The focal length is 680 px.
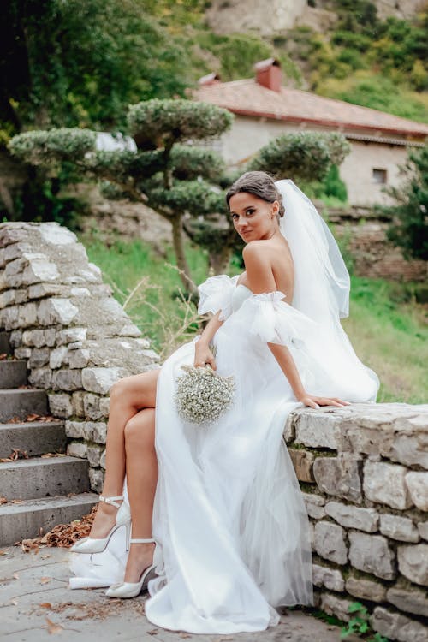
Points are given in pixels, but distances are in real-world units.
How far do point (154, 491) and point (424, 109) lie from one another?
33808mm

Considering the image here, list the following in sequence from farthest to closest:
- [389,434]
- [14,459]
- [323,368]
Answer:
[14,459], [323,368], [389,434]

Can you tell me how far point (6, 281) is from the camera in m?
5.30

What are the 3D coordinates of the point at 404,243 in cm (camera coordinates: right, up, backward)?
(423, 172, -1498)

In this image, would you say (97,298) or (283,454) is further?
(97,298)

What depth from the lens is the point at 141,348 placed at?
14.8 ft

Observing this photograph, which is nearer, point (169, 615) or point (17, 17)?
point (169, 615)

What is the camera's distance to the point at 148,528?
2.89 meters

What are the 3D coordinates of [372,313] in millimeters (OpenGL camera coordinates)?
(2971, 136, -12633)

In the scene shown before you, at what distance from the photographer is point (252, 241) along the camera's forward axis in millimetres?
3031

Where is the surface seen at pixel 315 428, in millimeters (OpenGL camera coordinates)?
(406, -430, -2701)

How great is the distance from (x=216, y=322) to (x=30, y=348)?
2182mm

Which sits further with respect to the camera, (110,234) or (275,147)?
(110,234)

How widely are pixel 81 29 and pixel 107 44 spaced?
1.71 ft

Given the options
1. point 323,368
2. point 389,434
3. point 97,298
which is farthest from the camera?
point 97,298

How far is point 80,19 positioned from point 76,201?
128 inches

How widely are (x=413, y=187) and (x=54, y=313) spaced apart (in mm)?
12055

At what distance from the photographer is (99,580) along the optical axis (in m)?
2.96

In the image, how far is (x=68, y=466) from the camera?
13.3 ft

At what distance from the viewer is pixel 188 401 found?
9.26ft

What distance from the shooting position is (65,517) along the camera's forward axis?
12.2 feet

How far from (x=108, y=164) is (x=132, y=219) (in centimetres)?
512

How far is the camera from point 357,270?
1655cm
